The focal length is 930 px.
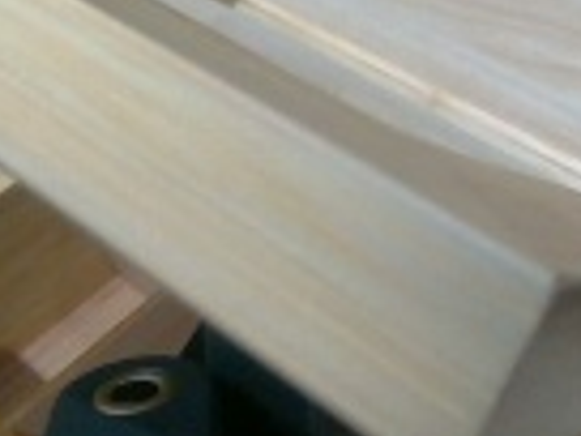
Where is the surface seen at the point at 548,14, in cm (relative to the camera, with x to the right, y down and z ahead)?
(12.7, -10.0, 44.1)

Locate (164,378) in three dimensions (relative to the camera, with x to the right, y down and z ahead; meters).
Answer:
(-0.009, 0.012, 0.074)

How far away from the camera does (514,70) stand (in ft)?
1.37

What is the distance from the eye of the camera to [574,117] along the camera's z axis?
0.39 m

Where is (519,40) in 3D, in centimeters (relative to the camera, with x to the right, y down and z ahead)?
(10.9, -8.5, 43.1)

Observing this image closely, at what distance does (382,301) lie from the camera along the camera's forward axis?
5.8 cm

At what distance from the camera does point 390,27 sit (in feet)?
1.48

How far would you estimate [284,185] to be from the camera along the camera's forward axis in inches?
2.43

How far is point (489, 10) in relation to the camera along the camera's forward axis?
0.45m

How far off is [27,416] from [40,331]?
0.09 meters

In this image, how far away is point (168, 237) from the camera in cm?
6.8

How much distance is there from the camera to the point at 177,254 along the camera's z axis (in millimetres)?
68

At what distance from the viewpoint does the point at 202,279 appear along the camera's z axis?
0.07 m
